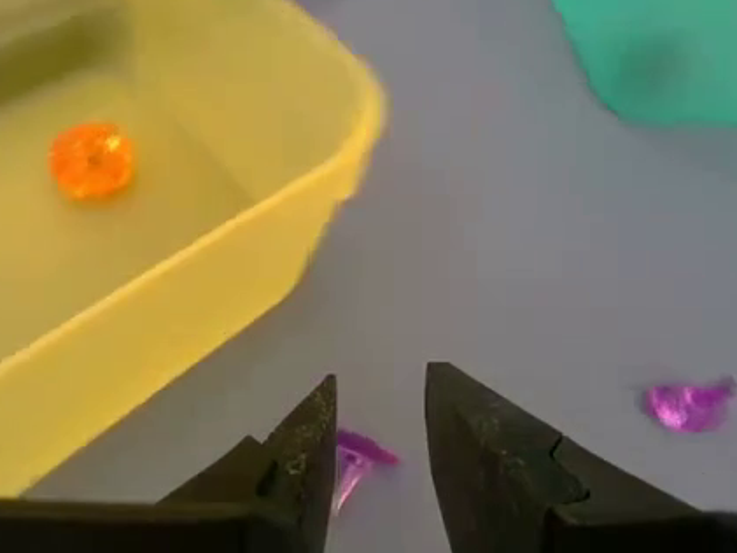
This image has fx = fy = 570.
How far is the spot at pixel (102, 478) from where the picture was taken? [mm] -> about 132 millimeters
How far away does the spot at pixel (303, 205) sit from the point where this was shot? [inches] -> about 4.4 inches
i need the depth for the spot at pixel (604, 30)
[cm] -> about 25.1 centimeters
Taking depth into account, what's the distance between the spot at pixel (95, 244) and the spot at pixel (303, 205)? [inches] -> about 3.2 inches
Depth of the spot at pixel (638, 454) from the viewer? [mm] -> about 167 millimeters
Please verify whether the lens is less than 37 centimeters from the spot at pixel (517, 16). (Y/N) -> Y
